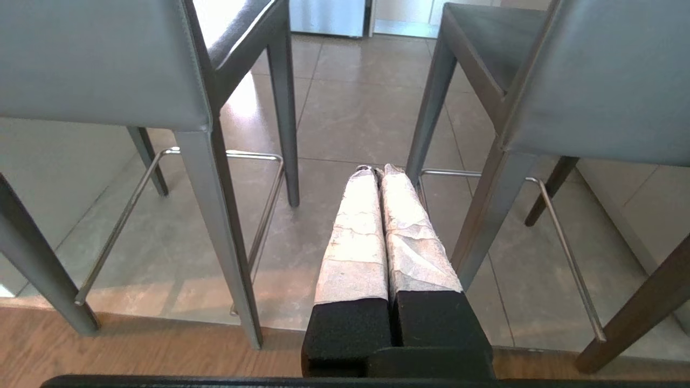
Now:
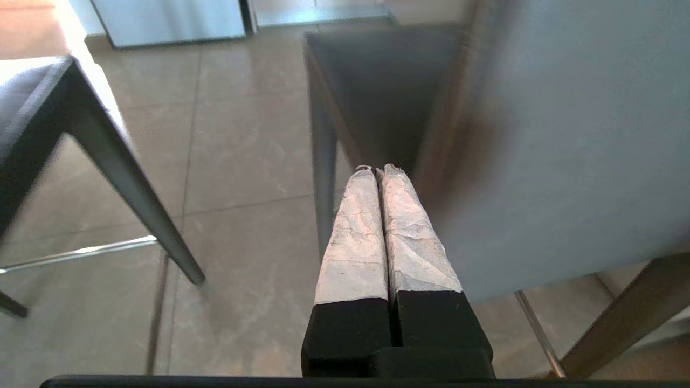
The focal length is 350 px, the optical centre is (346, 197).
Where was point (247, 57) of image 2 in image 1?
[359, 54]
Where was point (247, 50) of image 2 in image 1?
[360, 49]
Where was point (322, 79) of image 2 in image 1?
[452, 27]
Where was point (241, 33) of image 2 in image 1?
[359, 35]
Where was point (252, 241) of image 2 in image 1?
[340, 188]
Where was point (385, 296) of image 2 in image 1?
on the gripper
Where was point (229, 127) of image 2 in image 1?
[336, 103]
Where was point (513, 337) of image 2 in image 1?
[562, 317]
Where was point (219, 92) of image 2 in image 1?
[332, 75]
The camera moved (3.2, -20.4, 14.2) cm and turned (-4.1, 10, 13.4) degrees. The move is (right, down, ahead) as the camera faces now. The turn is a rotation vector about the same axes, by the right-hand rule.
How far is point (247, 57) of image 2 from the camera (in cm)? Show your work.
Same point in image 1: (359, 54)
Lens distortion: small
Without the rotation = (359, 54) rotated by (4.1, -10, -13.4) degrees = (259, 29)
Disparity in y = 29 − 57 = -28 px
Pixels from centre = 29 − 197 = -168 px
Depth = (focal length × move down − pixels from centre × move ahead) ÷ disparity = (350 × (-20.4) − (-168) × 14.2) ÷ (-28) = (-7140 − (-2385.6)) ÷ (-28) = -4754.4 ÷ (-28) = 169.8 cm
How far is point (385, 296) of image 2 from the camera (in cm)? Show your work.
Same point in image 1: it moves with the camera, so can't triangulate
Depth ≈ 8.2 cm
